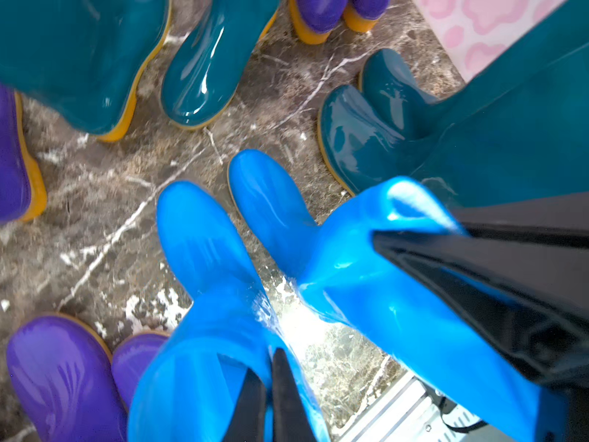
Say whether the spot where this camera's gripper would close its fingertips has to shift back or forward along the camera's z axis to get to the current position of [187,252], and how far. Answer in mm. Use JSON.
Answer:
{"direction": "forward", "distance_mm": 181}

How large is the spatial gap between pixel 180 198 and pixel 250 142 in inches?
5.27

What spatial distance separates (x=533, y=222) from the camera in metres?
0.09

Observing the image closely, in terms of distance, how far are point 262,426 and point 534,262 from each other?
0.09 metres

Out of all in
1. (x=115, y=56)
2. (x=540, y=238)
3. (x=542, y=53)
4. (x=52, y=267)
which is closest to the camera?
(x=540, y=238)

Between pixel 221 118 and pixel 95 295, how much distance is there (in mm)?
281

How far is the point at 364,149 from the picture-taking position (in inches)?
13.40

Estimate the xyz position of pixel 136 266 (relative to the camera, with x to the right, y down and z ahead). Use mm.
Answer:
(-212, 57, 310)

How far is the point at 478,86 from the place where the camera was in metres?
0.26

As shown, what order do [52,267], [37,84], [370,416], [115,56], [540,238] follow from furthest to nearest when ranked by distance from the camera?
[370,416], [52,267], [115,56], [37,84], [540,238]

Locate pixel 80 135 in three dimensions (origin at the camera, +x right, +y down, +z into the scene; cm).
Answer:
(-28.7, -10.7, 30.0)

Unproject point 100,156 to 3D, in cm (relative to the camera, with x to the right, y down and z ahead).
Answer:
(-26.1, -8.1, 30.5)

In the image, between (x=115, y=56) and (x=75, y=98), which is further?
(x=115, y=56)

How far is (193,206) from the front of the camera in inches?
11.16

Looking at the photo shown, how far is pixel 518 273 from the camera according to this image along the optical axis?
84 millimetres

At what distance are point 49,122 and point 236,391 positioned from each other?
1.310 feet

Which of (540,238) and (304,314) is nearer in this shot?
(540,238)

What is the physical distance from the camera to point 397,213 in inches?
3.98

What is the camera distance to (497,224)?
9.6cm

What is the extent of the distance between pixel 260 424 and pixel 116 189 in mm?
350

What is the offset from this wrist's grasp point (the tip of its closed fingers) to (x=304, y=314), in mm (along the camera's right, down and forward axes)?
(23, 76, 269)

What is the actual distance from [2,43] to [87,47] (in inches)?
3.52

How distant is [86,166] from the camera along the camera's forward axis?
0.30 meters

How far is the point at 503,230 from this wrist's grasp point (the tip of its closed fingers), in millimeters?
95

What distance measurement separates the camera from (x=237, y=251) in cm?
28.4

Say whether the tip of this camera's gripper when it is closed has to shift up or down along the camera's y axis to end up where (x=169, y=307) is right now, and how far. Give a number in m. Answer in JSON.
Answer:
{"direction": "down", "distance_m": 0.059}

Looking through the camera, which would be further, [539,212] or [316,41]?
[316,41]
